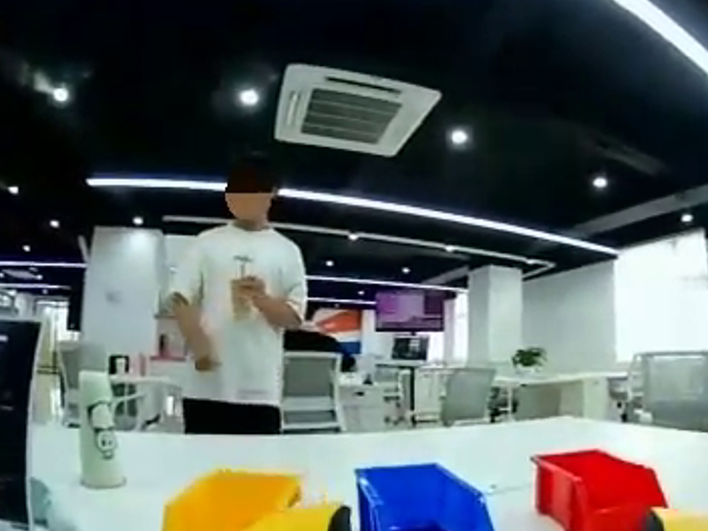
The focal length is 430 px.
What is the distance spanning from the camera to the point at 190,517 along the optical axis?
33.0 cm

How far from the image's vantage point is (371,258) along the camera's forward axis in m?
5.819

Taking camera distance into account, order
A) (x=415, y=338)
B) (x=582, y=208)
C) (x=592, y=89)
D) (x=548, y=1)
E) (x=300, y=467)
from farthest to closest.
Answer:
(x=582, y=208) → (x=415, y=338) → (x=592, y=89) → (x=548, y=1) → (x=300, y=467)

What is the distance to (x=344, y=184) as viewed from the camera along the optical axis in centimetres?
431.9

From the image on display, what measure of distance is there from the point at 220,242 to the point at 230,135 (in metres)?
2.269

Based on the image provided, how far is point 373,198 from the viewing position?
4352 mm

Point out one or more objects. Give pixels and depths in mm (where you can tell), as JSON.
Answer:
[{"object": "blue bin", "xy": [425, 519], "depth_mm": 452}, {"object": "red bin", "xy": [598, 491]}, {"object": "yellow bin", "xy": [218, 519], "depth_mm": 345}]

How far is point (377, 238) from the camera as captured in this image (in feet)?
17.579

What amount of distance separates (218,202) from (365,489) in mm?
4745

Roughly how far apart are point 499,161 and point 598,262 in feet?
8.173

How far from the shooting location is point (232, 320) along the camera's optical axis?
4.572 ft

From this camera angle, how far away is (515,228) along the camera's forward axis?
4723mm

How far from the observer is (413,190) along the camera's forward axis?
14.336 ft

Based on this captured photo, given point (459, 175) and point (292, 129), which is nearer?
point (292, 129)

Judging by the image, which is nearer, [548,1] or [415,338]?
[548,1]

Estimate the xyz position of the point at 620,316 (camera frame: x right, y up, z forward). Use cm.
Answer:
(333.1, -60.5, 456.6)

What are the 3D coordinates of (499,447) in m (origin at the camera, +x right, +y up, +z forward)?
(0.324, -0.424, 0.877)

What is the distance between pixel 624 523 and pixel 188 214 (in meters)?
5.395
